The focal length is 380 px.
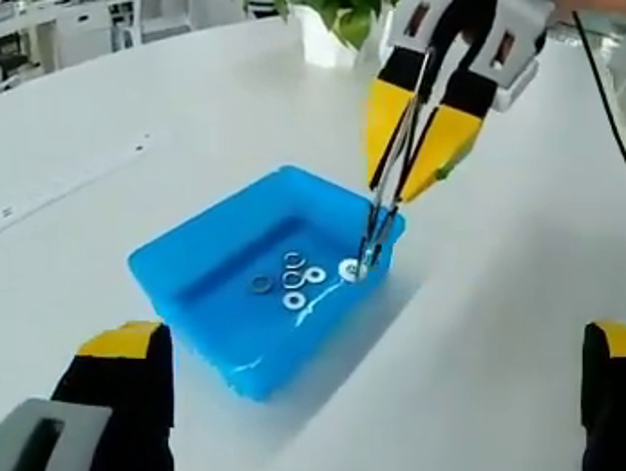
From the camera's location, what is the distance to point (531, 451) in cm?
17.8

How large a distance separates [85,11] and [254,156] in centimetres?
233.3

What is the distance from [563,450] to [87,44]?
2722 millimetres

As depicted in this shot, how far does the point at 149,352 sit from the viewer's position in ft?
0.30

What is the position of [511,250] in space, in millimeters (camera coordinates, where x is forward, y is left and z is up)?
(317, -178, -20)

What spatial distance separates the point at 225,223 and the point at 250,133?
234 millimetres

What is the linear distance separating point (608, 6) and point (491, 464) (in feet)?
1.07

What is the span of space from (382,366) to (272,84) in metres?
0.55

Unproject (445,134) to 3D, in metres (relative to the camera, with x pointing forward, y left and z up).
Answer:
(0.153, -0.057, 0.042)

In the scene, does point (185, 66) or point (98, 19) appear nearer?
point (185, 66)

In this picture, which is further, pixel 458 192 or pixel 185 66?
pixel 185 66

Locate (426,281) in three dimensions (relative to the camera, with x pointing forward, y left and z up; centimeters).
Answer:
(29.5, -8.8, -3.9)

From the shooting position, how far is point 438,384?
0.23 metres

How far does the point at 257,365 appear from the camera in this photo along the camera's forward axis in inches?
7.51

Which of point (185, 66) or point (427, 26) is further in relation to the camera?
point (185, 66)

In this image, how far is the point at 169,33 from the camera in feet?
7.04

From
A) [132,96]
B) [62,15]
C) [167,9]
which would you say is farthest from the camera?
[167,9]

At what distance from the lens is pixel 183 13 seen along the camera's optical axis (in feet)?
7.20

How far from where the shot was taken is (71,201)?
363mm

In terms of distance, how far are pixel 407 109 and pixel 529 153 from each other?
0.40 metres

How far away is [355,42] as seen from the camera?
0.62 m

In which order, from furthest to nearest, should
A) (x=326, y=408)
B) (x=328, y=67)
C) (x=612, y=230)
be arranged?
1. (x=328, y=67)
2. (x=612, y=230)
3. (x=326, y=408)

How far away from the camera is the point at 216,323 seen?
0.26 m
